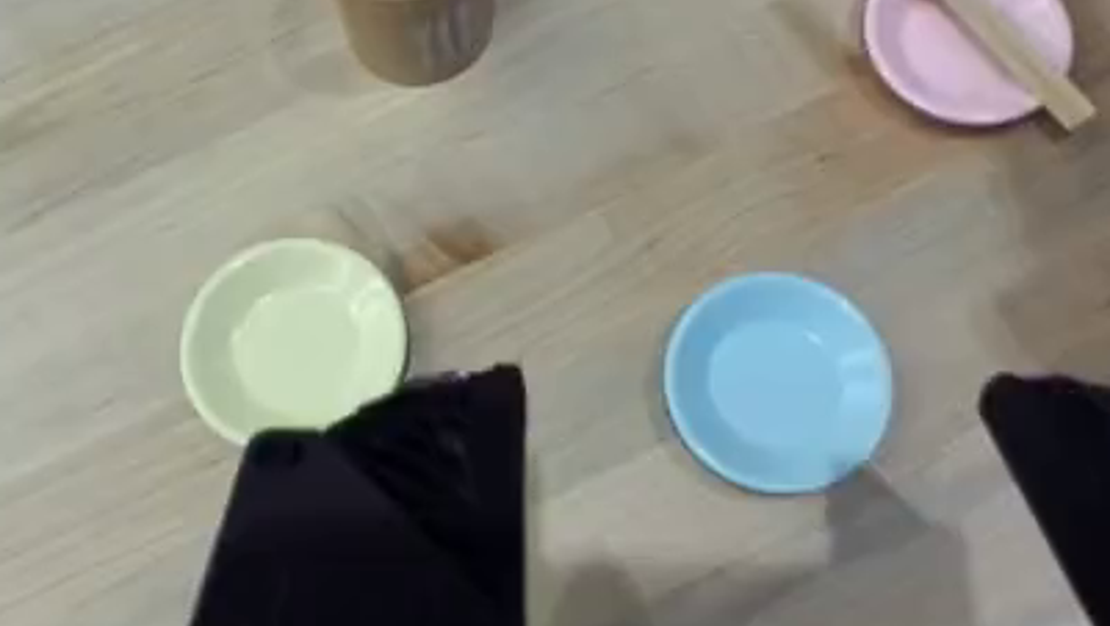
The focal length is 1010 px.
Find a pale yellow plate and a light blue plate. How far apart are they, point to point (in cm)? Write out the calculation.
Pale yellow plate: pixel (294, 339), depth ≈ 36.3 cm
Light blue plate: pixel (776, 378), depth ≈ 35.8 cm
Difference across the image ≈ 17.3 cm
Depth difference = 36.3 - 35.8 = 0.5 cm
Total distance = sqrt(difference across the image^2 + depth difference^2) = sqrt(17.3^2 + 0.5^2) = 17.3 cm
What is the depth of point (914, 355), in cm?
36.4
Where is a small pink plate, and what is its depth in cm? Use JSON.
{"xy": [925, 54], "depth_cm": 39.5}
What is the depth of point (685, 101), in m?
0.40
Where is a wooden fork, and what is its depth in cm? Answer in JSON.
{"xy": [989, 12], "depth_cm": 38.6}
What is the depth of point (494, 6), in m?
0.41
